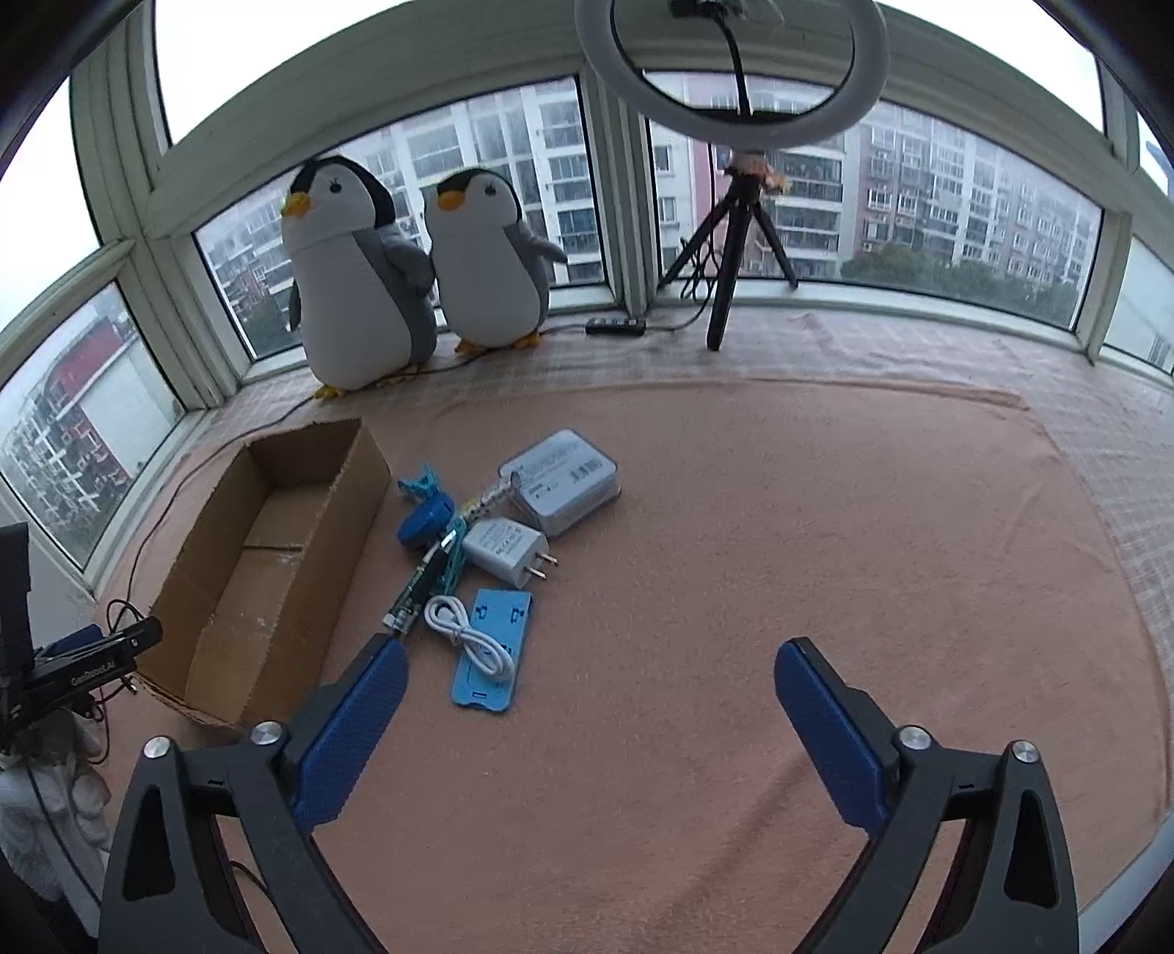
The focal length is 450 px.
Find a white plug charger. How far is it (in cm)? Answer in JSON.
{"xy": [511, 551], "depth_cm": 28.1}
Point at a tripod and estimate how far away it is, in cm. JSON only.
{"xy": [739, 203], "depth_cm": 37.3}
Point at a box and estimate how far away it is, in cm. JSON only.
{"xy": [258, 581], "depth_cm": 31.6}
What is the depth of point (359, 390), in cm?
50.6
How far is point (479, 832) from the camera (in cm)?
19.0
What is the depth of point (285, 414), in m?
0.51
